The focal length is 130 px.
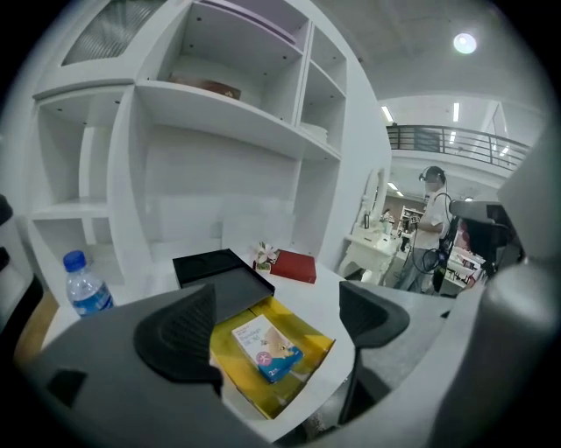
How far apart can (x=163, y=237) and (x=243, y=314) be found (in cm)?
43.0

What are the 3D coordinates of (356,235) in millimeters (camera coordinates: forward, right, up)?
(1256, 781, -147)

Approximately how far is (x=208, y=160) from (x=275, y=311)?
56.3 cm

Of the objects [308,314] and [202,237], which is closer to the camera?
[308,314]

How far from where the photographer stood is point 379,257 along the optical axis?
954mm

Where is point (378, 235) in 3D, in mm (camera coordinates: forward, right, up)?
(1133, 964, -141)

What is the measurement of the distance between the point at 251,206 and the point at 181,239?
13.52 inches

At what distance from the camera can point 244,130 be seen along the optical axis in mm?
378

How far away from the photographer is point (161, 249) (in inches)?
16.05

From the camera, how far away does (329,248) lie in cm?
109.3

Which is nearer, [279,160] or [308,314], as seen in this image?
[308,314]

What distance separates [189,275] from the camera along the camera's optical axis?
0.992 feet

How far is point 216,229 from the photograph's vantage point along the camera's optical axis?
550mm

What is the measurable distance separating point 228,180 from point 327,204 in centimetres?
45.0

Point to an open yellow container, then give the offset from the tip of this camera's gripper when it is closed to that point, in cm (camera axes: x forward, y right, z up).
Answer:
(307, 340), offset (12.1, 5.1, -21.2)

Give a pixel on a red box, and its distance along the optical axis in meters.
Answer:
(294, 267), 0.509 meters

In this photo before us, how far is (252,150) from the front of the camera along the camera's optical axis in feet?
1.767

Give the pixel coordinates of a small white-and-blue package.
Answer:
(267, 347)

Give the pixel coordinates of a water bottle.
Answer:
(86, 286)

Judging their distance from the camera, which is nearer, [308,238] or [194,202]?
[194,202]

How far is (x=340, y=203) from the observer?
3.319 ft
